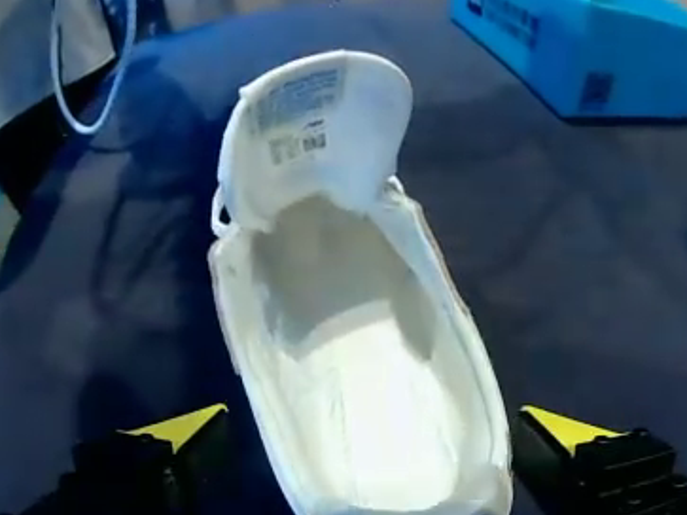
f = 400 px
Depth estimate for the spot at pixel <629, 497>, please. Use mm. 51 mm.
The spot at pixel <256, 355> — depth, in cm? 13.1 cm.
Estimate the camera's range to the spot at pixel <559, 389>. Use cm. 19.9 cm.
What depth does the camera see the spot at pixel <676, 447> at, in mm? 158 mm.
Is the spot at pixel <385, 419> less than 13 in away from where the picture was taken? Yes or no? Yes.
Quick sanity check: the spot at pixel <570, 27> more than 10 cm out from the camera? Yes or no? Yes.
